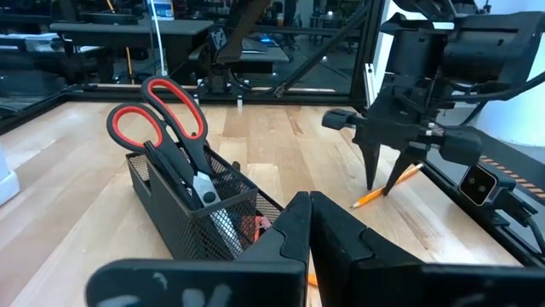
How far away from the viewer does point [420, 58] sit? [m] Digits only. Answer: 0.306
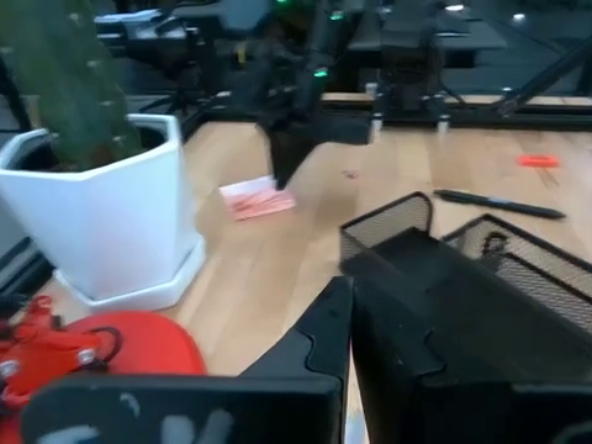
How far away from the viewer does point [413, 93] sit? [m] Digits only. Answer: 0.647
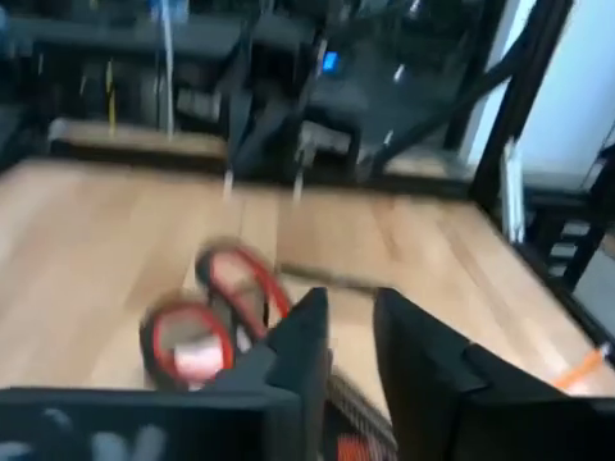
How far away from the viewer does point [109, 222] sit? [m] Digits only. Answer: 0.510
